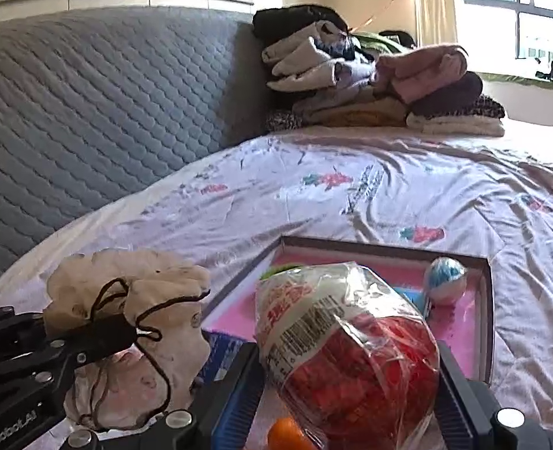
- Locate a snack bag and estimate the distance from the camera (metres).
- <350, 345>, 0.089 m
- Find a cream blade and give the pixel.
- I can't answer that: there isn't a cream blade in the photo.
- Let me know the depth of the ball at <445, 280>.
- around 0.337 m
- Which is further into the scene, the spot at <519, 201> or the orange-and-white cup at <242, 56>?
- This image doesn't seem to have an orange-and-white cup in it.
